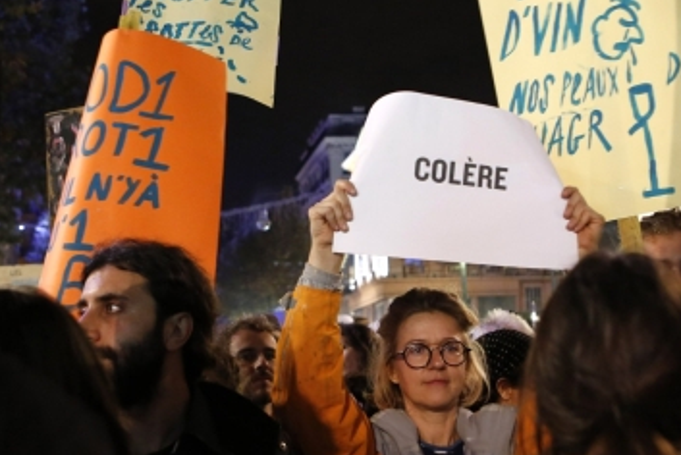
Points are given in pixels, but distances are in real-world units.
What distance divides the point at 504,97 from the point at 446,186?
84 cm

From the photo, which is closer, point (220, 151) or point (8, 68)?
point (220, 151)

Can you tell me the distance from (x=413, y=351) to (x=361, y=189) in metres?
0.59

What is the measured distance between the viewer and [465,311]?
12.7 ft

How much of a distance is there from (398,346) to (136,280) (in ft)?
3.04

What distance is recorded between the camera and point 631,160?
3.81m

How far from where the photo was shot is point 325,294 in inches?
127

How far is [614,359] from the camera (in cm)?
184

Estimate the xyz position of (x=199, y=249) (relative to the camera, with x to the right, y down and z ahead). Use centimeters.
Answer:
(-53, 8, 404)

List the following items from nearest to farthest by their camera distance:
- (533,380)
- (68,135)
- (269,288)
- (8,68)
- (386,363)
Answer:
(533,380) → (386,363) → (68,135) → (8,68) → (269,288)

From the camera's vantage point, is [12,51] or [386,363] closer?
[386,363]

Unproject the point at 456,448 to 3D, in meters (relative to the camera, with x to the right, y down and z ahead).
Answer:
(0.38, 0.73, 3.48)

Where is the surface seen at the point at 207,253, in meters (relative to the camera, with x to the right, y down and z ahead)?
(-0.50, 0.10, 4.05)

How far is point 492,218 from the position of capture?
359cm

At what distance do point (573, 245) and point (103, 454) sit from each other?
2.75m

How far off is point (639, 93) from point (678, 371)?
2210mm

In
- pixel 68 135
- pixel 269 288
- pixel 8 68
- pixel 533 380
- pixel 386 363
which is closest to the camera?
pixel 533 380

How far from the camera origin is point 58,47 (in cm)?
1940

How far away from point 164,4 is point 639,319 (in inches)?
184

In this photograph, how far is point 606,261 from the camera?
1.98 m

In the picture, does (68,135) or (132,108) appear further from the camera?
(68,135)

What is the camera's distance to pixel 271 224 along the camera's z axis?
6488 centimetres

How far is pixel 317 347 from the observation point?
3165mm
